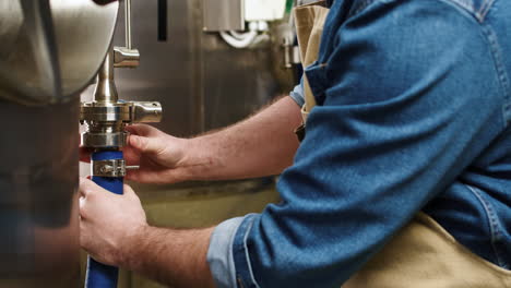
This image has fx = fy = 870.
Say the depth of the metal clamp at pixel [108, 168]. 102.6 cm
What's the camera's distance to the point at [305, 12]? 108.2 cm
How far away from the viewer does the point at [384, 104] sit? 87.7 cm
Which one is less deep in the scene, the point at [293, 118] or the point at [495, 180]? the point at [495, 180]
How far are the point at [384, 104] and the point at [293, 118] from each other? 48.3 cm
